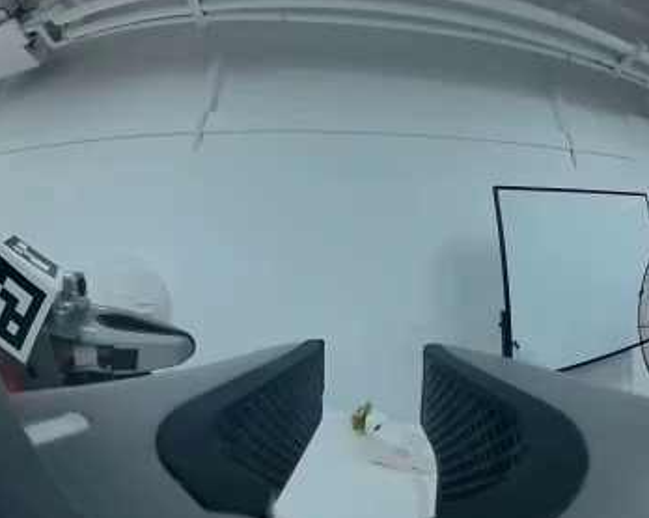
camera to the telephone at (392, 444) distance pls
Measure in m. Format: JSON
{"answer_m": 0.745}
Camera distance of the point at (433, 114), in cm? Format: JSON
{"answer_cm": 147.6}
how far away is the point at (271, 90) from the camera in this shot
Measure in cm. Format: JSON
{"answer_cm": 157.9}
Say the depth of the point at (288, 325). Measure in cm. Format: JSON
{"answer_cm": 140.9}
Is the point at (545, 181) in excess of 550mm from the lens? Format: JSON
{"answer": true}
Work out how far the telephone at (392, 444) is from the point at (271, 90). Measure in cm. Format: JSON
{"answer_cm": 186.4}
